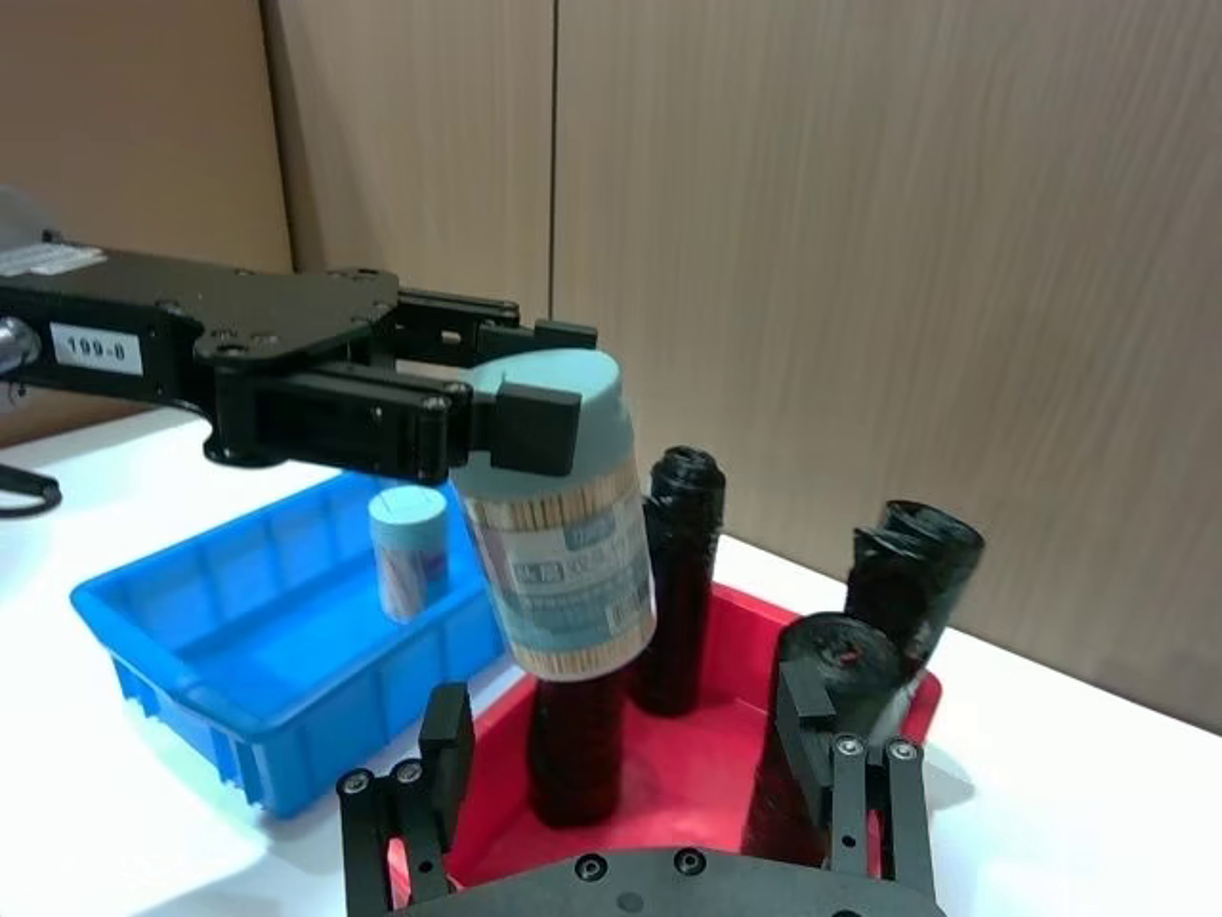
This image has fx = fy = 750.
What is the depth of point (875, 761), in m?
0.134
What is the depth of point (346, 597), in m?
0.534
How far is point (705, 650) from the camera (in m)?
0.462
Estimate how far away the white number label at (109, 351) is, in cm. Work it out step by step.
Real span ≈ 2.0 cm
Edge pixels: (53, 343), (140, 356)
Apparent span = √((140 - 53)² + (356 - 343)²) = 88 px
Depth = focal length × real span / apparent span = 750 × 2.0 / 88 = 17.0 cm
